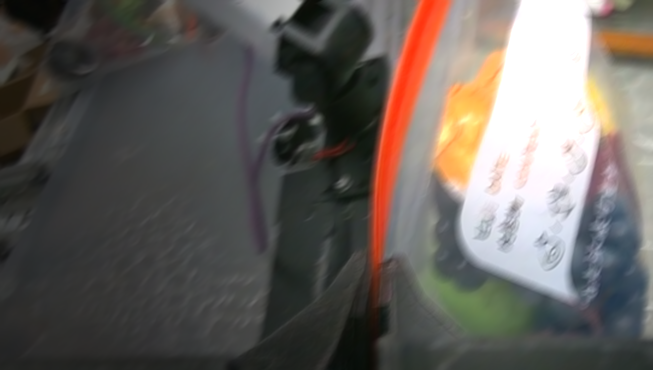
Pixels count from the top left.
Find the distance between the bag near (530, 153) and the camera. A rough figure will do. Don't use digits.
Seventeen centimetres
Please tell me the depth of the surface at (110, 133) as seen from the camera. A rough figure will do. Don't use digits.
Seventy-eight centimetres
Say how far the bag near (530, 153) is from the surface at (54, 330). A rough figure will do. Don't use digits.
Fifty-seven centimetres
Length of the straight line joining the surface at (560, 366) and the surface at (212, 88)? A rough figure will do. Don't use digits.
Seventy-four centimetres
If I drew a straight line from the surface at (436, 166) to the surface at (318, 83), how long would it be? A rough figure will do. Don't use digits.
Thirty-three centimetres
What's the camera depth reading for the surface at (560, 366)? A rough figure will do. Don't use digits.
Three centimetres
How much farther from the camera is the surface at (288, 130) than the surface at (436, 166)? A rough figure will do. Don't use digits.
Forty-five centimetres
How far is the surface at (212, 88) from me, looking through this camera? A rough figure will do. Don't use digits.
Seventy-four centimetres
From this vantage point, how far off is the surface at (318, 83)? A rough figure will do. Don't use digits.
Forty-seven centimetres
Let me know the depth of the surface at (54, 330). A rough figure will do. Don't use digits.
Fifty-eight centimetres
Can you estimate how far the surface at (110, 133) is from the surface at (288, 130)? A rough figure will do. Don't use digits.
Thirty-one centimetres
